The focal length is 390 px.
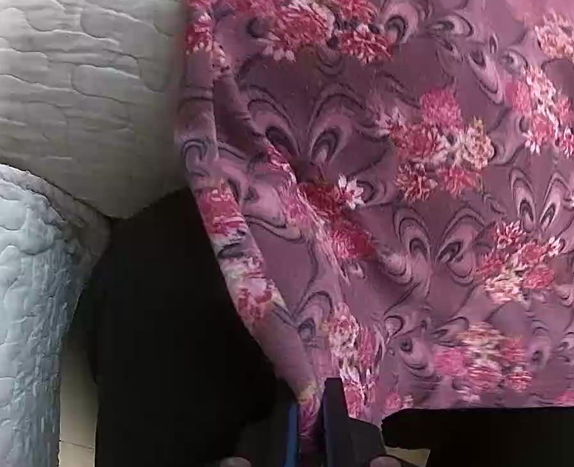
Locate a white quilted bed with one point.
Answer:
[7, 29]

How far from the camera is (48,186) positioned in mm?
178

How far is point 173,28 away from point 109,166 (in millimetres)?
68

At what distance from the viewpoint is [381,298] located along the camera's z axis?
16.3 cm

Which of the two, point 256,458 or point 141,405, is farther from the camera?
point 141,405

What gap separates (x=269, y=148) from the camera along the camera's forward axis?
148 mm

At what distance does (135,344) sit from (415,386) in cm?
12.8

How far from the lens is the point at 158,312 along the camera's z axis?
146 mm

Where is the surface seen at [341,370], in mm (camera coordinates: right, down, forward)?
(20, 51, 140)

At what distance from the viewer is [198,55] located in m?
0.13

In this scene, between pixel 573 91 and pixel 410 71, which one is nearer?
pixel 410 71

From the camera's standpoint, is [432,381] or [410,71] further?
[432,381]

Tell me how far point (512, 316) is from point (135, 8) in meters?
0.23

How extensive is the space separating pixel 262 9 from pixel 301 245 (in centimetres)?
9.2

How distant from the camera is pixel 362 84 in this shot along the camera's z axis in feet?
0.47

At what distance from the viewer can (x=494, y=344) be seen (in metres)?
0.18

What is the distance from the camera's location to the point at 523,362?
7.09 inches

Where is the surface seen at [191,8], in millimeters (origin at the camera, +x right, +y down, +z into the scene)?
(-37, -87, 130)
